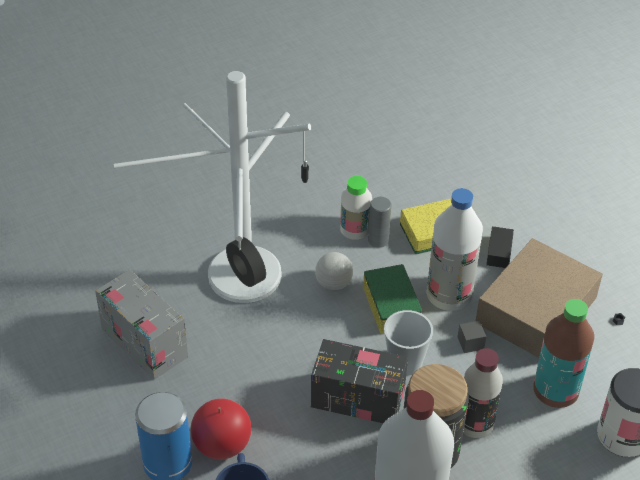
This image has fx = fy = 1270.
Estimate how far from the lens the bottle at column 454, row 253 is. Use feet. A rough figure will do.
6 ft
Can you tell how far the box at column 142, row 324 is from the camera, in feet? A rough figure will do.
6 ft
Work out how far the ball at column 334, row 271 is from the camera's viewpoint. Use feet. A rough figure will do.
6 ft
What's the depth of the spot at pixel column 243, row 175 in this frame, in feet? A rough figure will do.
6 ft
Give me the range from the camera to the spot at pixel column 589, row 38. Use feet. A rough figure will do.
8 ft
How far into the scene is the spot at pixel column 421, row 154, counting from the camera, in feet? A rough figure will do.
7 ft
